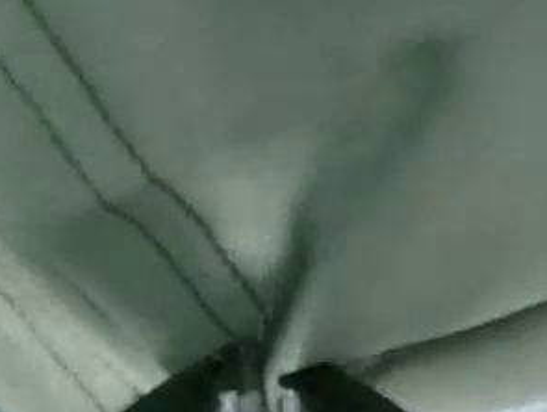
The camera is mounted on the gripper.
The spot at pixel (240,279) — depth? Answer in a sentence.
The camera is 12.1 cm from the spot at pixel (240,279).

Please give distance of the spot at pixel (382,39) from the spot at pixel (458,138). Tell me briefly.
Roughly 1.7 cm in a straight line.

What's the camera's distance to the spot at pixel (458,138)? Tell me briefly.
Roughly 11.5 cm from the viewpoint.

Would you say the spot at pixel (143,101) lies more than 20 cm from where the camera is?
No.

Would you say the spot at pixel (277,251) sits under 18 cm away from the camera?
Yes.

